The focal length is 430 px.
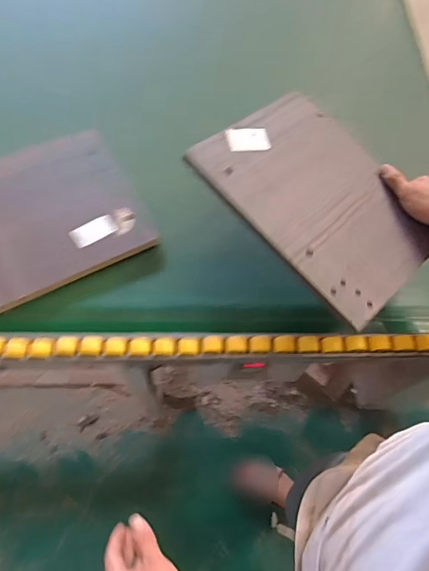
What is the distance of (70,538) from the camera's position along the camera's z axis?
49.12 inches

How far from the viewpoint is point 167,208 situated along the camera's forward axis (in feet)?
2.633

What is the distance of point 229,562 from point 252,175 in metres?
1.132

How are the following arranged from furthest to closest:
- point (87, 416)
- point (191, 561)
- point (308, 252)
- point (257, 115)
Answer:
point (87, 416)
point (191, 561)
point (257, 115)
point (308, 252)

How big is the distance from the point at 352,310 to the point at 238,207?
20.9 cm

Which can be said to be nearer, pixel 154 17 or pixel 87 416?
pixel 154 17

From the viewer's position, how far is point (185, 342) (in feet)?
2.101

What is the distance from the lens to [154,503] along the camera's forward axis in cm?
128.6

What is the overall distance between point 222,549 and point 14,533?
61.5 cm

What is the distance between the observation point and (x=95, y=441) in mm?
1365

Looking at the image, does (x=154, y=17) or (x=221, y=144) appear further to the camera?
(x=154, y=17)

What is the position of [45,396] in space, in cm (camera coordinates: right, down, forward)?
(-56.3, 37.0, 141.5)

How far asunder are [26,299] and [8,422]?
890 mm

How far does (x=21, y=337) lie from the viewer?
0.636 metres

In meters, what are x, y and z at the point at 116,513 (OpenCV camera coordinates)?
(-0.299, 0.692, 1.280)

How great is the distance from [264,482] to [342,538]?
1009 mm

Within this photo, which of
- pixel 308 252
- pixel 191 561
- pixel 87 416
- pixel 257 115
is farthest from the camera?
pixel 87 416

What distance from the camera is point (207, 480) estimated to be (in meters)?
1.334

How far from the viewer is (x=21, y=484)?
4.283 feet

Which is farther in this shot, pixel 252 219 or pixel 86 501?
pixel 86 501

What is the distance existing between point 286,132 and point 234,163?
4.87 inches

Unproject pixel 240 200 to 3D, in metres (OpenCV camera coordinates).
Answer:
(0.037, -0.120, 0.613)

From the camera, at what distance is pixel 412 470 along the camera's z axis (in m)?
0.373
